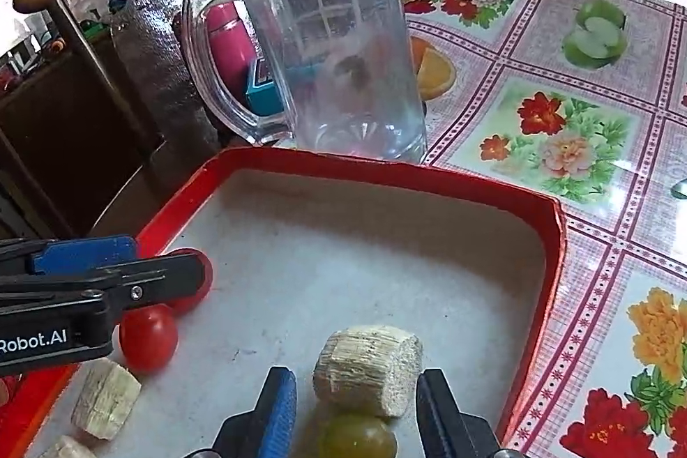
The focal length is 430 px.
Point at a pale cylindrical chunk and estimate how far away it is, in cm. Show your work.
Pixel: (370, 367)
Edges: (356, 411), (380, 324)
Size in the image = sqrt((380 - 356)**2 + (411 - 324)**2) = 90 px
Physical size ~ 3.1 cm
Depth = focal length * physical size / size in the image = 430 * 3.1 / 90 = 14.8 cm
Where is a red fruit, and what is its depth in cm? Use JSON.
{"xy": [149, 332], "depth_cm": 18.2}
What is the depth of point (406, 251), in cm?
20.6
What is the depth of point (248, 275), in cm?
22.1
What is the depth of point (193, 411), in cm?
17.7
